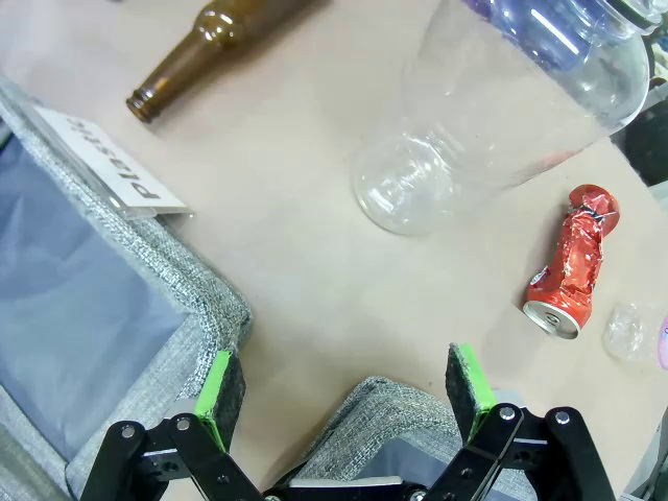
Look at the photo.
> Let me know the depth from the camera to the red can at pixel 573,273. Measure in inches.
9.7
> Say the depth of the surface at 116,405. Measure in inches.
8.5
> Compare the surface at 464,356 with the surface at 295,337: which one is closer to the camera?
surface at 464,356
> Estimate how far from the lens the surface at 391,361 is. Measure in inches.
10.3
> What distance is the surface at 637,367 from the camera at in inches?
11.7
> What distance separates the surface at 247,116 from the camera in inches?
10.6
